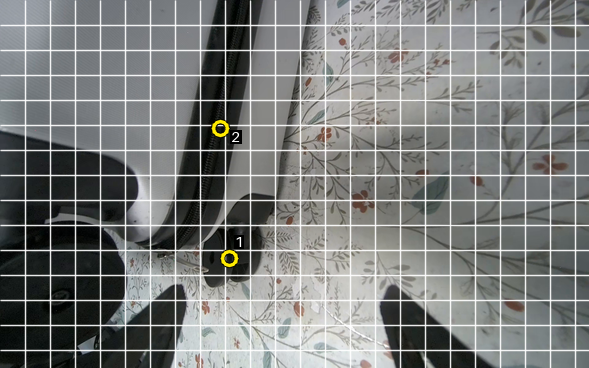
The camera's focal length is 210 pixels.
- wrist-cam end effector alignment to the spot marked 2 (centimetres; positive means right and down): [-4, -5]
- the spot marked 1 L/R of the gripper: left
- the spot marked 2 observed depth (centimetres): 15
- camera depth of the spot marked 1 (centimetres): 21
